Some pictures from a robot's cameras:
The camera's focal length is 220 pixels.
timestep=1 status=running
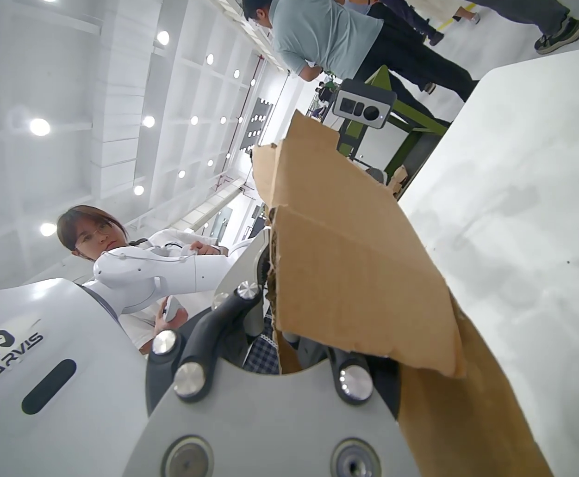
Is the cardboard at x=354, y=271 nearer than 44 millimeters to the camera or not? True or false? False.
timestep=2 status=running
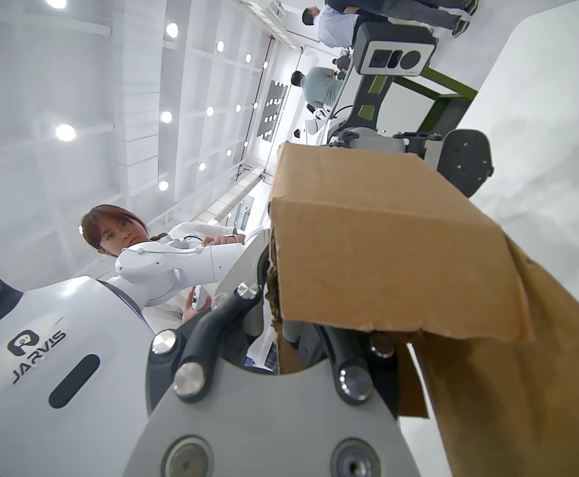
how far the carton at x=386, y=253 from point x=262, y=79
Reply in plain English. My estimate is 7561 millimeters.
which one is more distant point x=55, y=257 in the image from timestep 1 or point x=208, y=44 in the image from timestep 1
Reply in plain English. I think point x=208, y=44 in the image from timestep 1.
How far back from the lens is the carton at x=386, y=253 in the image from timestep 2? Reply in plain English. About 69 millimeters.
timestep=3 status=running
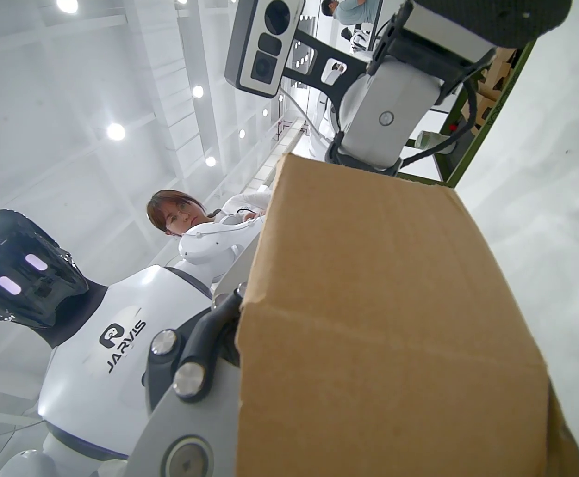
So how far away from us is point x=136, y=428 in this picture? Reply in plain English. About 275 millimeters from the camera.
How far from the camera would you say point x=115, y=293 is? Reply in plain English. Depth: 370 millimeters.
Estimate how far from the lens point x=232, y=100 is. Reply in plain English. Close to 4648 millimeters.
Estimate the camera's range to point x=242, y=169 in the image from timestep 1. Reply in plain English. Somewhere near 6638 millimeters.
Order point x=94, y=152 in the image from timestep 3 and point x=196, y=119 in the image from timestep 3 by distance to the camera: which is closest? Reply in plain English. The nearer one is point x=94, y=152 in the image from timestep 3.
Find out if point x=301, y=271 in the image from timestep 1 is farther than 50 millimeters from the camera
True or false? True.
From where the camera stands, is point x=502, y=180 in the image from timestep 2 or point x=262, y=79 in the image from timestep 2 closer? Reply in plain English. Point x=502, y=180 in the image from timestep 2 is closer to the camera.
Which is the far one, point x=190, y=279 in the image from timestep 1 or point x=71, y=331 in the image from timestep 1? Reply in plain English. Point x=190, y=279 in the image from timestep 1 is the farther one.
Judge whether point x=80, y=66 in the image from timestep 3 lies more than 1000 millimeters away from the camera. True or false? True.
